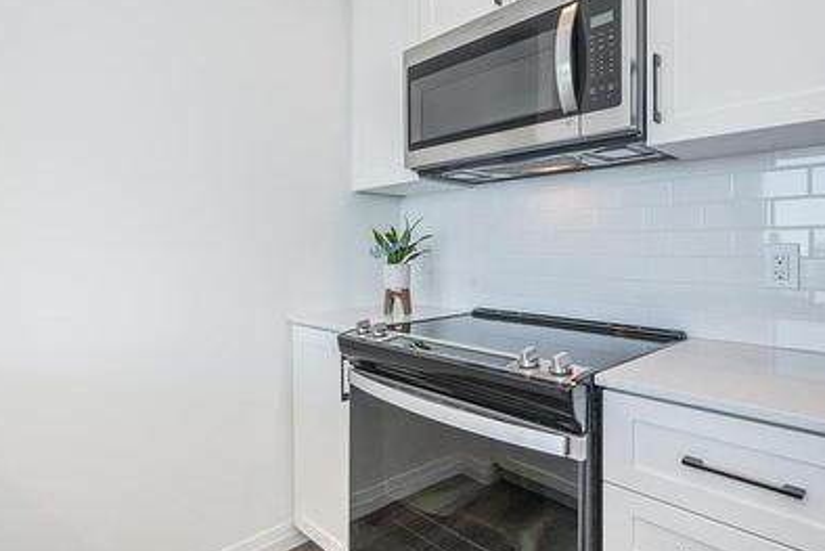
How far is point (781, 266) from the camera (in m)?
1.307
